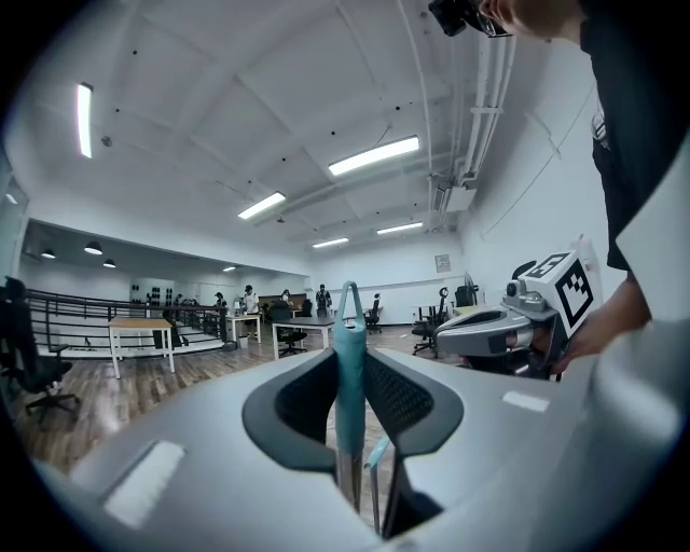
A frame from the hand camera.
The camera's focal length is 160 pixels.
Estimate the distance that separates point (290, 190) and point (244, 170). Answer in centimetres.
I get 106.1 centimetres.
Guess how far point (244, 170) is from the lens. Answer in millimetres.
Roughly 2525 millimetres from the viewpoint.
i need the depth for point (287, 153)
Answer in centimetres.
Approximately 236.4 centimetres.
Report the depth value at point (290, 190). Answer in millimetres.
Point (290, 190) sits about 3290 millimetres away.
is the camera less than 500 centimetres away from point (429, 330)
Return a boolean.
true
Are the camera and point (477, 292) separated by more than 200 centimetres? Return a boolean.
true
